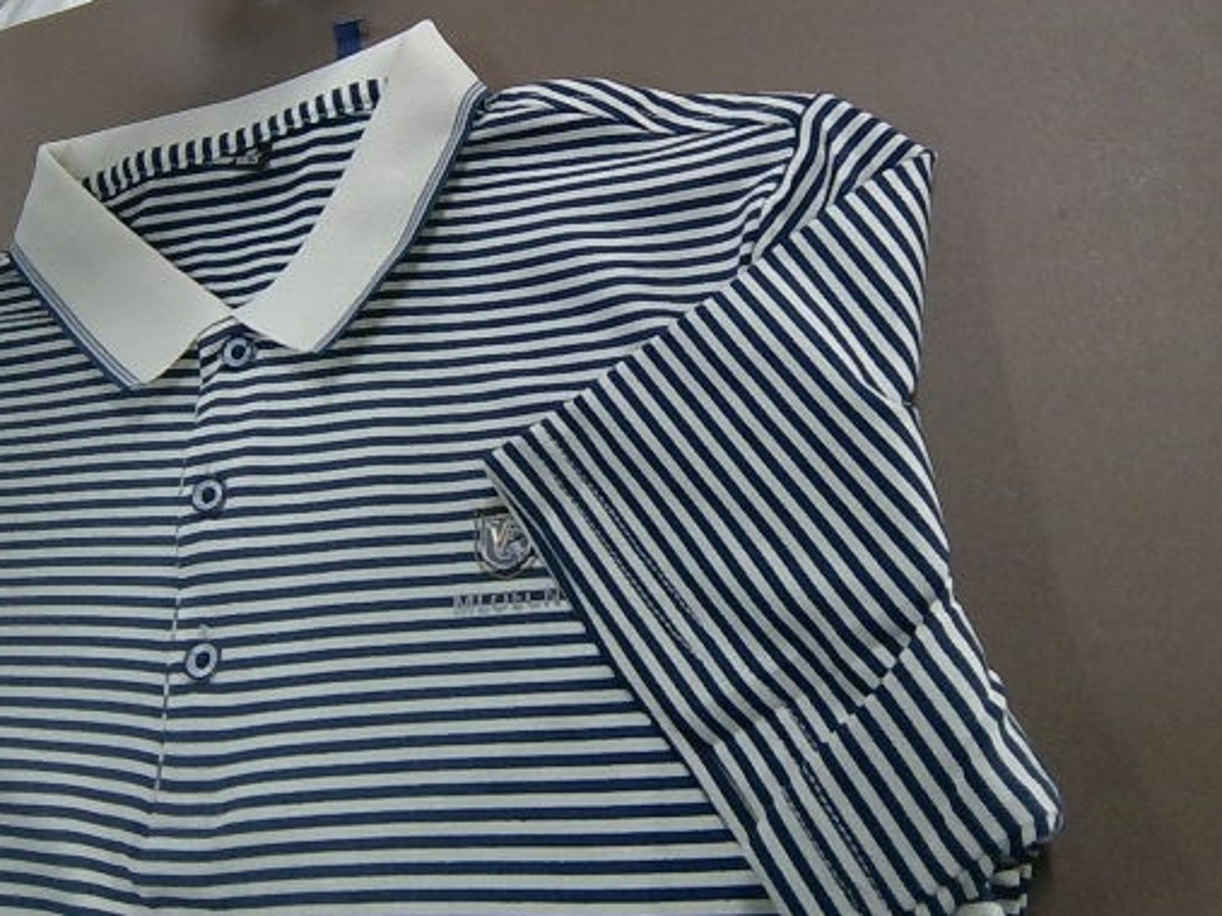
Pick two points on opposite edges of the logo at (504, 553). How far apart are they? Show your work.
True size: about 1.9 cm
Edges: (504, 512), (504, 577)
Size in the image = 577 - 512 = 65 px
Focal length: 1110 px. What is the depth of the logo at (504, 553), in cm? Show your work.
Depth = focal length * true size / size in the image = 1110 * 1.9 / 65 = 32.4 cm
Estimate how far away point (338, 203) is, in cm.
38.2
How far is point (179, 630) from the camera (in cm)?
33.8
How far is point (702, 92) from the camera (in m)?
0.367
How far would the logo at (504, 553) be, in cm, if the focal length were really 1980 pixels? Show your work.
Depth = focal length * true size / size in the image = 1980 * 1.9 / 65 = 57.9 cm
